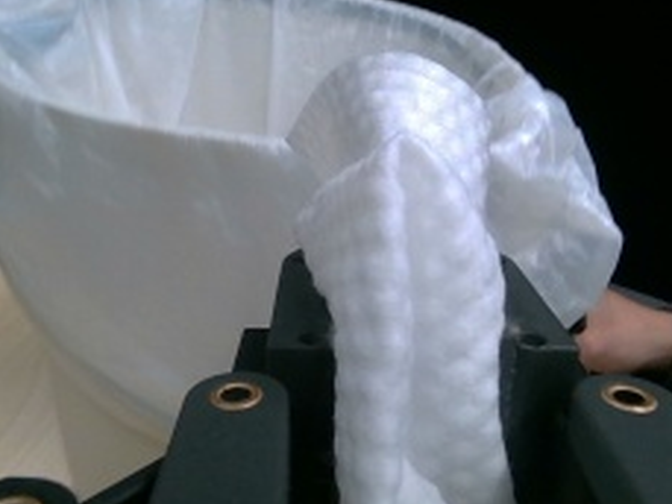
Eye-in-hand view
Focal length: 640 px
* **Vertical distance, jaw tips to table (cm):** 25.0
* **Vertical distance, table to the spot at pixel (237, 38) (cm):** 20.1
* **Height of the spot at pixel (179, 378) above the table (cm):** 14.5
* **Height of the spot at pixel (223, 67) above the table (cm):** 18.7
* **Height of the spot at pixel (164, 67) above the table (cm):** 18.7
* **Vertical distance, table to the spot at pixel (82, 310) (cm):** 16.9
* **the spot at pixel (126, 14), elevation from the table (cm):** 21.4
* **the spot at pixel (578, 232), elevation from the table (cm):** 20.8
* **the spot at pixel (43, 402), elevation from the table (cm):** 0.0
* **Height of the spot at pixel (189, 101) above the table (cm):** 17.0
